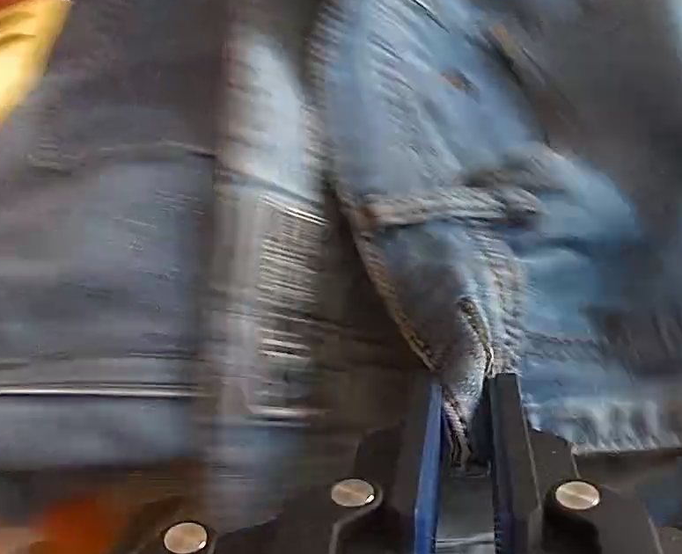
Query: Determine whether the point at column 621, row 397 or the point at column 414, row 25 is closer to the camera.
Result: point at column 621, row 397
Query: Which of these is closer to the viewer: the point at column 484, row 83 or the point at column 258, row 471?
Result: point at column 258, row 471
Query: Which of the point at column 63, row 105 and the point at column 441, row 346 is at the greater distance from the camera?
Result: point at column 63, row 105
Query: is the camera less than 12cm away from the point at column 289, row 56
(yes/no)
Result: no
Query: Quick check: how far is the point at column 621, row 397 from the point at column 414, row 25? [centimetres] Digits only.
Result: 15.9
